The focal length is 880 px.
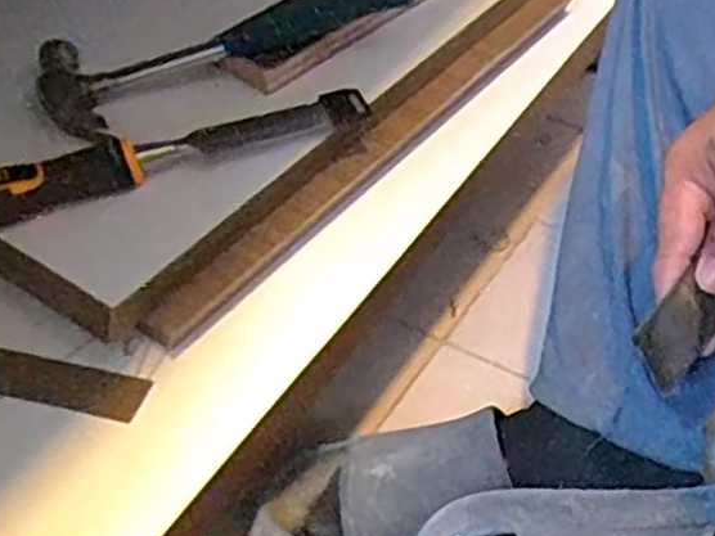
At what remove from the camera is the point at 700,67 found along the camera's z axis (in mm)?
471

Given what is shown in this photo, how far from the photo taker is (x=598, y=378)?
1.595 feet

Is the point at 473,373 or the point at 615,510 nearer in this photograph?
the point at 615,510

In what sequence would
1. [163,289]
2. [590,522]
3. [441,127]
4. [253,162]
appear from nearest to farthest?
[590,522] < [163,289] < [253,162] < [441,127]

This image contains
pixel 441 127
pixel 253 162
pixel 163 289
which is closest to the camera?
pixel 163 289

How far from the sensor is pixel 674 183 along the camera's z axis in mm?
411

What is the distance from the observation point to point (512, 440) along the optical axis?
499 millimetres

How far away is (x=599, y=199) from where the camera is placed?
0.524m

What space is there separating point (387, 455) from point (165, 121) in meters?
0.277

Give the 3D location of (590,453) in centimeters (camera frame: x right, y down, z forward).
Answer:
(13.3, 10.6, 48.4)

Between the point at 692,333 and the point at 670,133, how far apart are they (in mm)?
123

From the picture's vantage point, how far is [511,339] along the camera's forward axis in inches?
26.39

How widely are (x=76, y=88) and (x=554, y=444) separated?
371 millimetres

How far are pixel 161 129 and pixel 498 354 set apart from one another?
0.288 meters

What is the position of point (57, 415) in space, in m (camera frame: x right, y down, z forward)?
(-0.156, 0.080, 0.498)

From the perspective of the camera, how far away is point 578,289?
1.719ft

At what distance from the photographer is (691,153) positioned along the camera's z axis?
1.323ft

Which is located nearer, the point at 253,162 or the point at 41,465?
the point at 41,465

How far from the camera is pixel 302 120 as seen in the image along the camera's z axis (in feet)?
1.844

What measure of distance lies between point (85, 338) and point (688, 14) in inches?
15.02

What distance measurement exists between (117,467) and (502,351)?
30.4 cm

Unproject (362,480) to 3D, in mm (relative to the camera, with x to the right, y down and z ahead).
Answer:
(4, 123, 510)

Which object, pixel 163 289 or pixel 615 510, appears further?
pixel 163 289
